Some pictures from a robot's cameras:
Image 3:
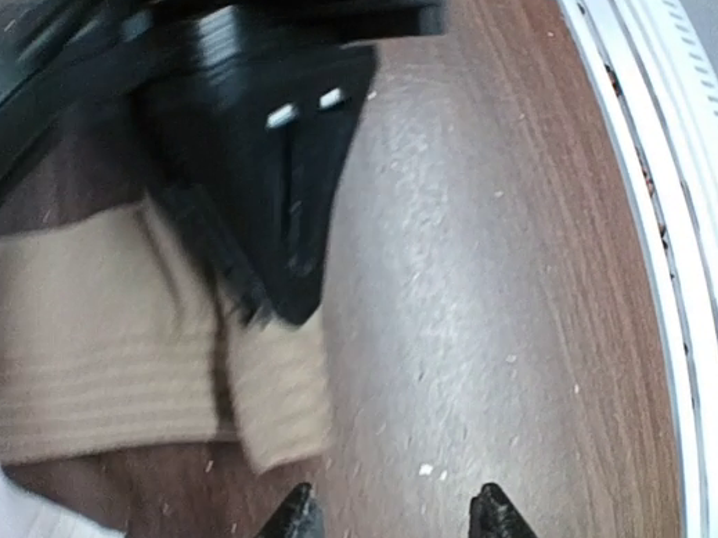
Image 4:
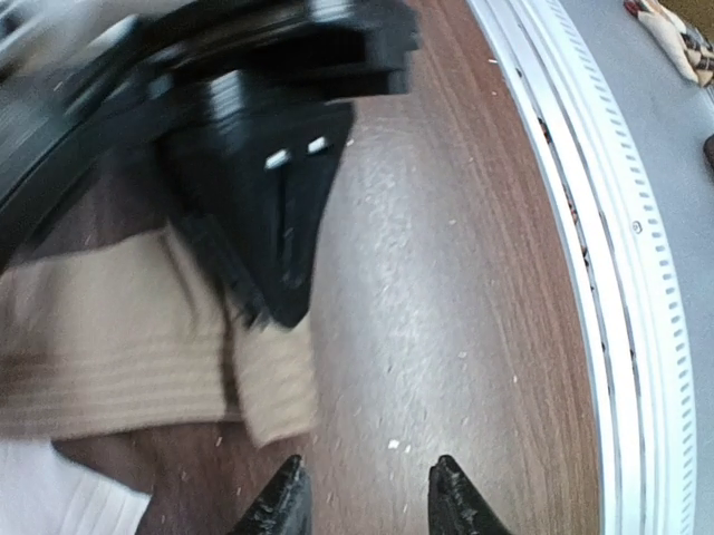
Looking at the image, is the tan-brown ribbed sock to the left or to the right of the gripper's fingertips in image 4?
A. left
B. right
A
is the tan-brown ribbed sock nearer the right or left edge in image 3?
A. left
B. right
A
